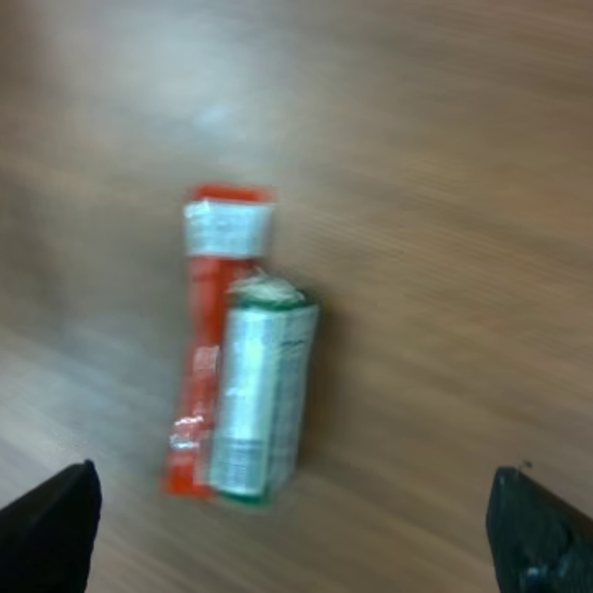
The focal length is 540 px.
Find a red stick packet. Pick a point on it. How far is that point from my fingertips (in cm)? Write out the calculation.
Where the fingertips would meet: at (292, 491), depth ≈ 9.5 cm
Red stick packet: at (226, 211), depth ≈ 25.2 cm
Forward = object depth − fingertip depth = 25.2 − 9.5 = 15.7 cm
Right of the fingertips ≈ -3.1 cm
Down from the fingertips ≈ -7.4 cm
Total distance = √(forward² + right² + down²) = √(15.7² + (-3.1)² + (-7.4)²) = 17.6 cm
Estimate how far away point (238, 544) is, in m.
0.28
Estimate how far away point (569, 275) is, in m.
0.21
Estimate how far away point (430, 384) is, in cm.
23.6
